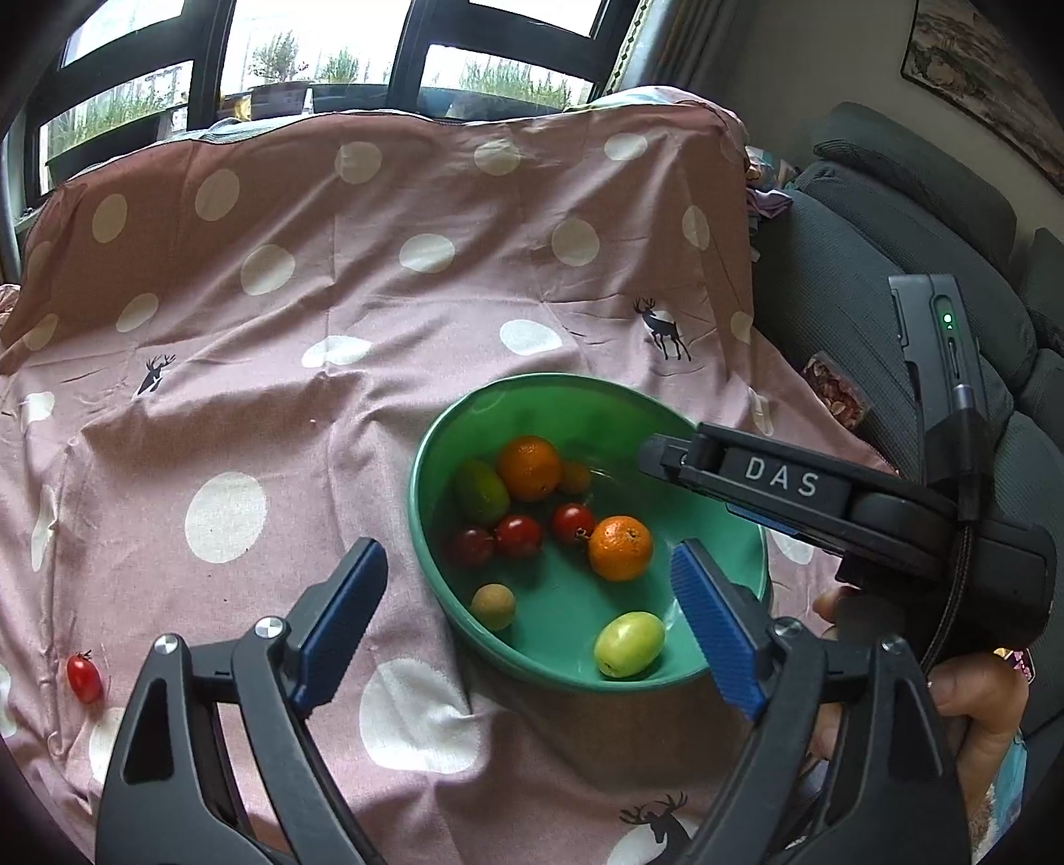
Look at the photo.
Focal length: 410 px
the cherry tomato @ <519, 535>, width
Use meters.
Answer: 0.028 meters, roughly.
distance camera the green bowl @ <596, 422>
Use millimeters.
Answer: I'd say 300 millimeters.
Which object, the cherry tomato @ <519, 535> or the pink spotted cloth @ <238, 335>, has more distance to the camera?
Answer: The pink spotted cloth lies farther out.
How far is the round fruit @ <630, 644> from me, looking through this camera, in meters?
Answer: 0.198 meters from the camera.
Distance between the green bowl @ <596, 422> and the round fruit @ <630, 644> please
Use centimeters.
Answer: Best guess: 16.1 centimeters.
